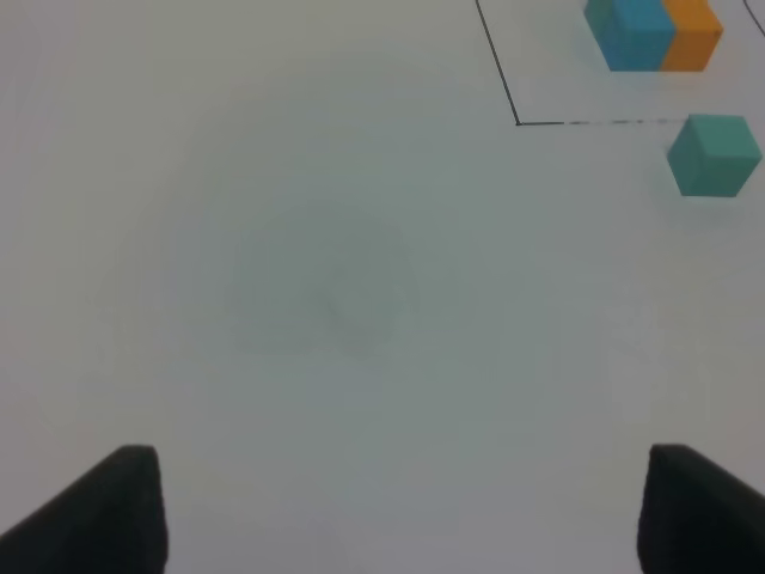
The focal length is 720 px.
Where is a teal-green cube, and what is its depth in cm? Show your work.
Pixel: (715, 154)
Endpoints: (715, 115), (715, 196)
Apparent size = 196 - 115 = 81 px
Actual size ≈ 5.3 cm
Depth = focal length × actual size / apparent size = 720 × 5.3 / 81 = 47.1 cm
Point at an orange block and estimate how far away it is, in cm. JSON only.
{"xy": [699, 29], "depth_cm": 54.7}
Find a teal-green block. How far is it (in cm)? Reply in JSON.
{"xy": [601, 18], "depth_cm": 57.8}
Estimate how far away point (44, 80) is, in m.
0.511
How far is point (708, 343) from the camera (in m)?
0.414
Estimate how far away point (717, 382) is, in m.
0.399
